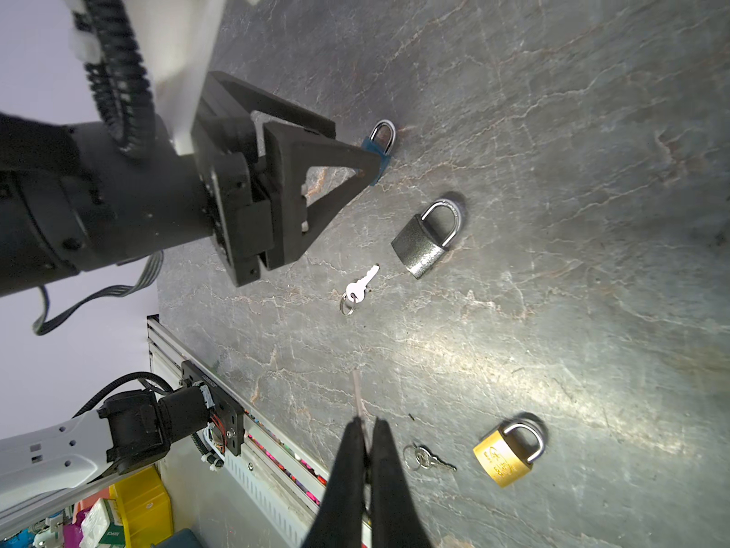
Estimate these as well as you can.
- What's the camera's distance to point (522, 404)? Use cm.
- 18.4 centimetres.
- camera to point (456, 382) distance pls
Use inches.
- 8.3 inches.
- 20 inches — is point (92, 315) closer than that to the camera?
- No.
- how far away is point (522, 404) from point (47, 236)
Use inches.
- 9.4 inches.
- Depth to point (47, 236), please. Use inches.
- 4.4 inches.
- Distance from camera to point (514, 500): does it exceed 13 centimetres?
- Yes.
